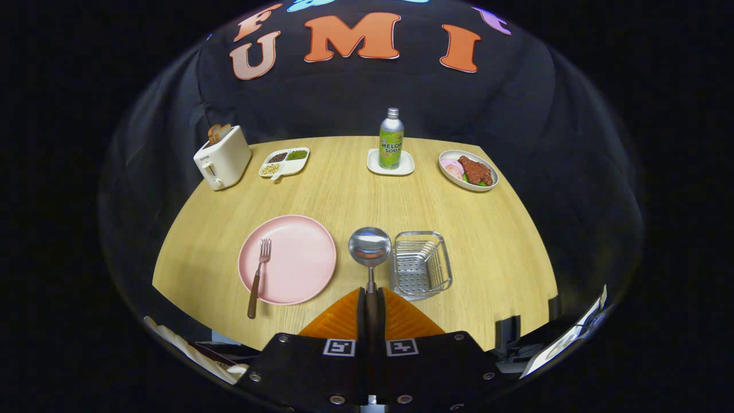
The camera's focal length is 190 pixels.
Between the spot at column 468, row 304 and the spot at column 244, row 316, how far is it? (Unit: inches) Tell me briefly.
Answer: Somewhere around 15.8 inches.
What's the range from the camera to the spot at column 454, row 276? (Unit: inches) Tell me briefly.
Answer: About 11.8 inches.
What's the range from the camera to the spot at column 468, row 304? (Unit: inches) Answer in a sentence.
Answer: It's roughly 10.2 inches from the lens.
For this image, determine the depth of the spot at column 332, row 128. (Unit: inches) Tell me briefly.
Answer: About 28.5 inches.
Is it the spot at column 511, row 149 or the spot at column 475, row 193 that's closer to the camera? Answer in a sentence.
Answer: The spot at column 475, row 193 is in front.
